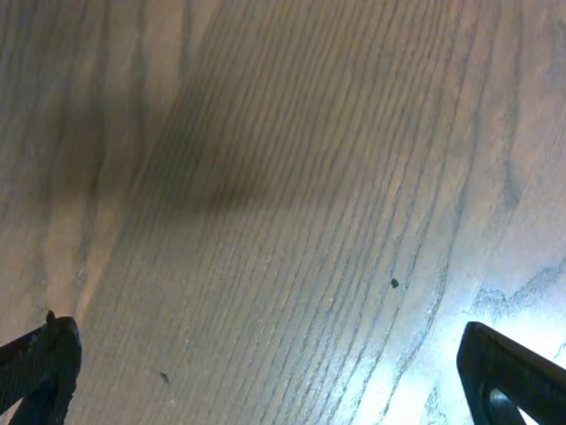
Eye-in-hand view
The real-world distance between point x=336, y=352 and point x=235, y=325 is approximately 5.4 cm.
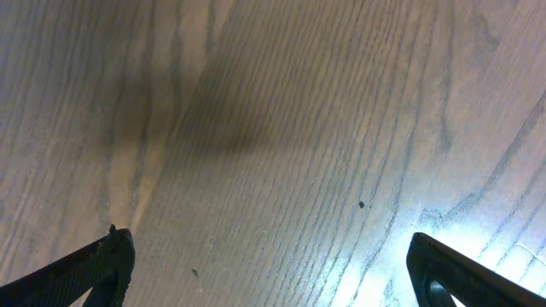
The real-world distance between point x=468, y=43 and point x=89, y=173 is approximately 28.5 cm.
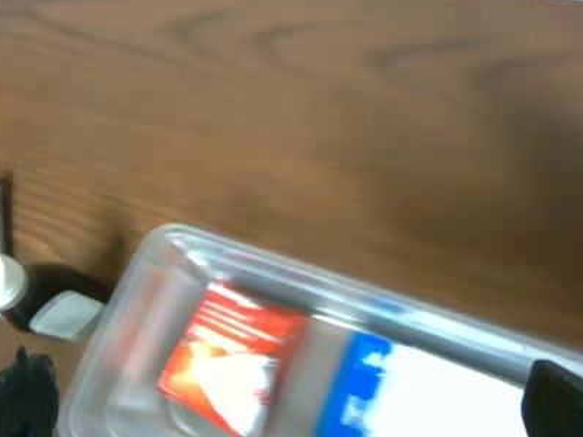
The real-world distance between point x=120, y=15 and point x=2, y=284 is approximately 33.3 cm.
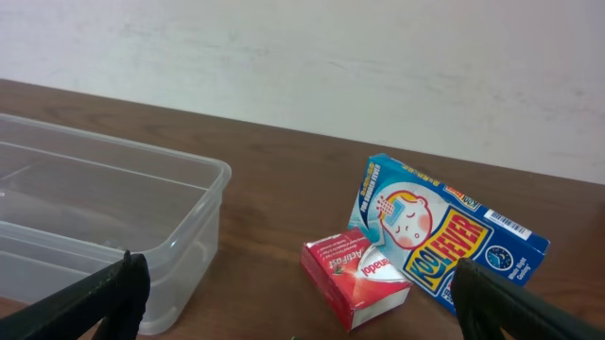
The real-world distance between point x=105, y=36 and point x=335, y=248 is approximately 59.8 cm.
